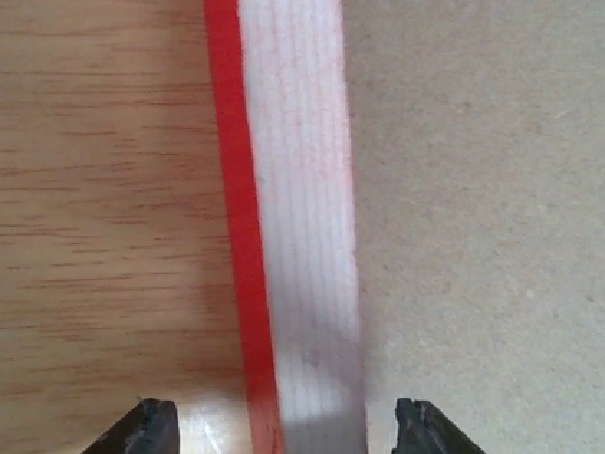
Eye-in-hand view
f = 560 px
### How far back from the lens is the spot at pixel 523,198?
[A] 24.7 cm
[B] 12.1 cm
[B]

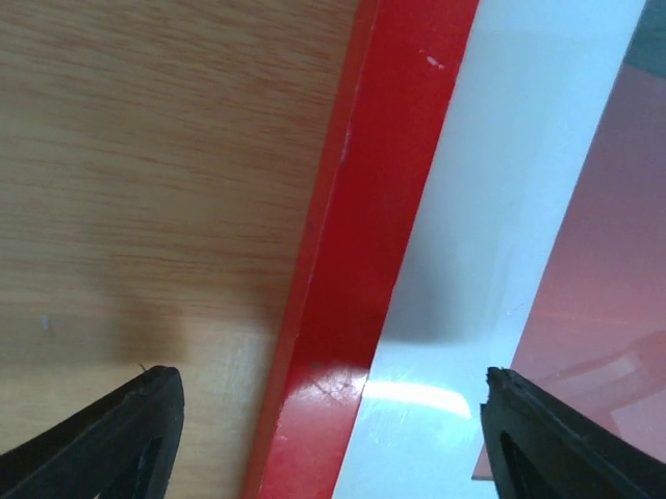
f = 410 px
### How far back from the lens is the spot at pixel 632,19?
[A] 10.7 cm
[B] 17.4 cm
[A]

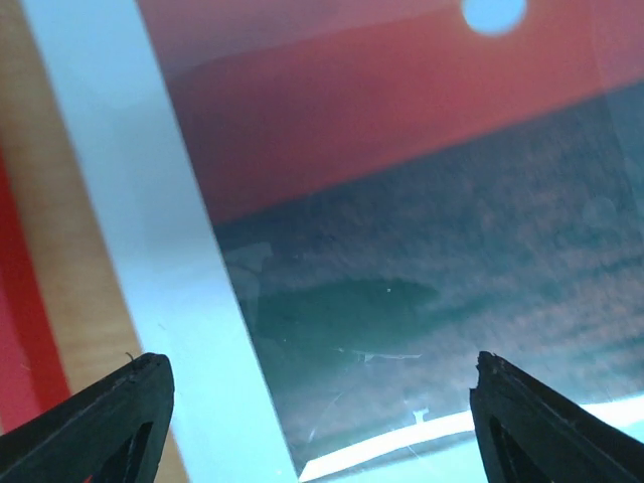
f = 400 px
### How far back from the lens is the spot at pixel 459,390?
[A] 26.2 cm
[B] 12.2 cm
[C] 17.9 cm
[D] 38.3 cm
[C]

